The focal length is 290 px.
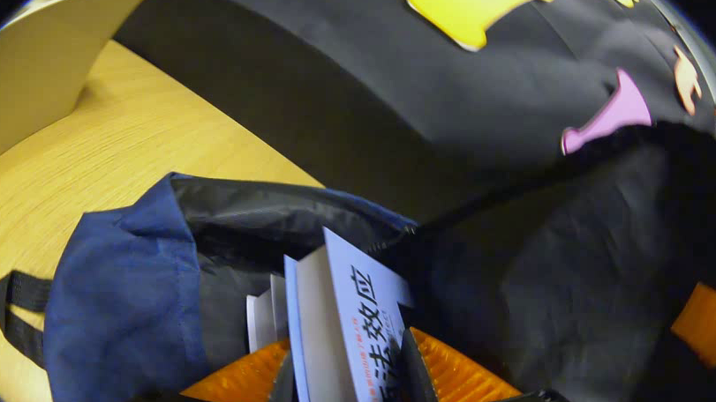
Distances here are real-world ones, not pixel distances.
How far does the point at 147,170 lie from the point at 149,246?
0.436ft

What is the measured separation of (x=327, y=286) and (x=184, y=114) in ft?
1.19

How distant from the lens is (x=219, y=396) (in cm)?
6.5

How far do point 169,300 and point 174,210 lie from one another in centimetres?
6.3

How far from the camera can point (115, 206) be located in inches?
6.43

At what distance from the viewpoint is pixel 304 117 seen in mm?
407

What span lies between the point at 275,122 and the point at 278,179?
10.8 centimetres

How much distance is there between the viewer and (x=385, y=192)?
470 millimetres

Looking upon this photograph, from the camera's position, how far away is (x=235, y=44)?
0.34m

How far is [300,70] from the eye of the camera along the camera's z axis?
36.9 centimetres

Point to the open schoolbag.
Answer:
(128, 293)

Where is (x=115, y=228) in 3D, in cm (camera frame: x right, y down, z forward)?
(-14.7, 1.4, 12.1)

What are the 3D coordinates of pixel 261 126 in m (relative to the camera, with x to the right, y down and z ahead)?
(-0.151, -0.137, 0.412)

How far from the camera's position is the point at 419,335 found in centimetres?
12.8

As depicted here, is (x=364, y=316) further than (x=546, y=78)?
No

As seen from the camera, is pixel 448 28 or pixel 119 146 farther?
pixel 448 28

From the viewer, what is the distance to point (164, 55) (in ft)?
1.10

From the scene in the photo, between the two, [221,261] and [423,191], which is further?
[423,191]
